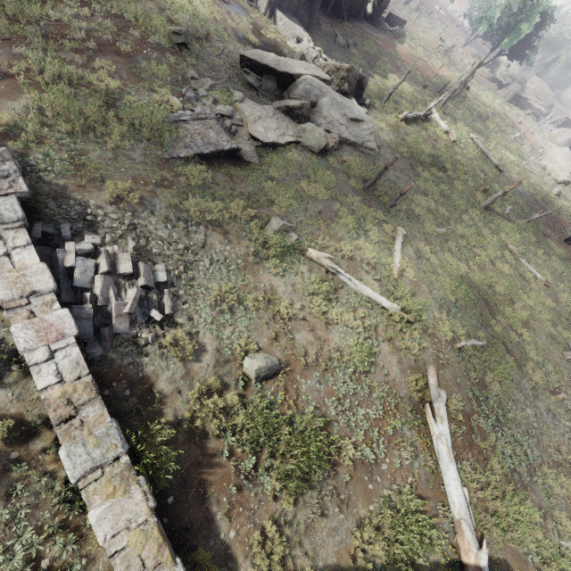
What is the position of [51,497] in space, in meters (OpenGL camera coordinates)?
(-3.94, -3.56, -4.80)

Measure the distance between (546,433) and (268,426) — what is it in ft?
41.8

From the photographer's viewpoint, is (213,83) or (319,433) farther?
(213,83)

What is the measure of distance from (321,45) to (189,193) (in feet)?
80.9

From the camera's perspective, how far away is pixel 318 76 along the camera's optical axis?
59.1 ft

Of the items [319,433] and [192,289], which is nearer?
[319,433]

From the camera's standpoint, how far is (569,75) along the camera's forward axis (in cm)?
7394

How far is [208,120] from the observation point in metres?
12.0

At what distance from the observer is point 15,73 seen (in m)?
9.02

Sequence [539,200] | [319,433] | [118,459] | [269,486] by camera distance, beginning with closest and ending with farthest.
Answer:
[118,459] < [269,486] < [319,433] < [539,200]

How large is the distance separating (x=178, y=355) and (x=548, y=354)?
19.5 meters

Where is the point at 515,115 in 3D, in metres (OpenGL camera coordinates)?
(38.68, 28.61, -48.06)

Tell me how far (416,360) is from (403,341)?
0.81m

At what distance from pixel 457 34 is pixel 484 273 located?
286 ft

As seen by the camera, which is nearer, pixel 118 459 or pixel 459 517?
pixel 118 459

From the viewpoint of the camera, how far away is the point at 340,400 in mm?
8523

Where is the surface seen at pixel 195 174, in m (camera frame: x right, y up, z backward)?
(-3.27, 4.05, -10.42)

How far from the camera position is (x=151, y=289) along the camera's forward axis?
24.3 ft

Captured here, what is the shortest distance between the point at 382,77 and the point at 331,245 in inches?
1071

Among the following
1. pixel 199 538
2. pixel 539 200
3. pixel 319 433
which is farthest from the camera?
pixel 539 200

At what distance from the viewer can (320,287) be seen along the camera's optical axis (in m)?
10.2

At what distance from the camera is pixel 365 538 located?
22.2 ft

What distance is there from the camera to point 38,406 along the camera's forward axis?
5285mm
